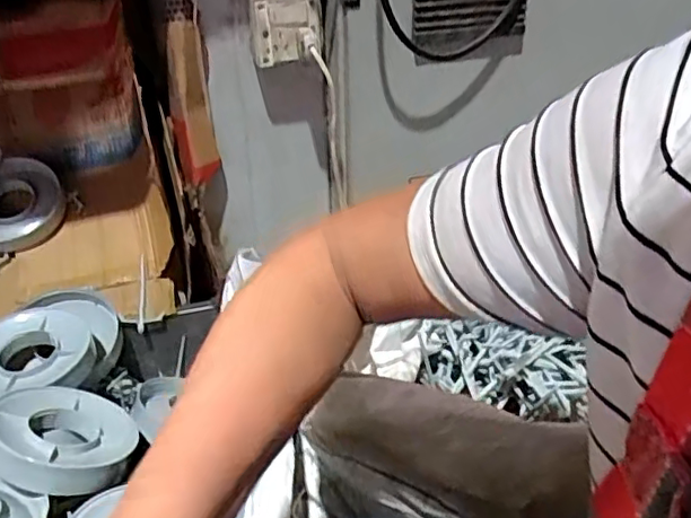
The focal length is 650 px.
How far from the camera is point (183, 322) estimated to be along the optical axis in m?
1.02

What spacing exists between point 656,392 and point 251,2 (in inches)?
28.80

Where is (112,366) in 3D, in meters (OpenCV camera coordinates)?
(-0.344, 0.158, 0.956)

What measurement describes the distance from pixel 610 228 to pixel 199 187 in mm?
734

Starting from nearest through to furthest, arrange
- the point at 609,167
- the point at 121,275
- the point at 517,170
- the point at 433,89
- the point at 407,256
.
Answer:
1. the point at 609,167
2. the point at 517,170
3. the point at 407,256
4. the point at 433,89
5. the point at 121,275

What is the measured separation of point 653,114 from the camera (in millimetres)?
236

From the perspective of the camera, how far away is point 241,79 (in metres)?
0.90

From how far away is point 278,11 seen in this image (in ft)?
2.72

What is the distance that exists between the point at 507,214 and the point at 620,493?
0.394ft

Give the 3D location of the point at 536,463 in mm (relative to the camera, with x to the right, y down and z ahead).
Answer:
(143, 153, 498)

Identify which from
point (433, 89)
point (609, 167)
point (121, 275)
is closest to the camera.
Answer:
point (609, 167)

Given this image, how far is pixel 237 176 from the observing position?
1034 mm

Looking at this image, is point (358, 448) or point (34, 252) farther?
point (34, 252)

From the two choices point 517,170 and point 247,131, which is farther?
point 247,131

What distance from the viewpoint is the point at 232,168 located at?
101.9 centimetres

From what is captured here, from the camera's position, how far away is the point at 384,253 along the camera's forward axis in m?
0.35

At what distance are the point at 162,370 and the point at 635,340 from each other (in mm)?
939

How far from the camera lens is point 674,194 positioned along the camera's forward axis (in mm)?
223

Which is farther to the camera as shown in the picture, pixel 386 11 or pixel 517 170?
pixel 386 11

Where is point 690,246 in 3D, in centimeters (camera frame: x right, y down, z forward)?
(11.5, -0.4, 22.2)

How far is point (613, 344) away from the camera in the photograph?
0.25 m

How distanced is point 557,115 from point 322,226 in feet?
0.47

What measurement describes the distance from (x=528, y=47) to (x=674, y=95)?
0.71 m
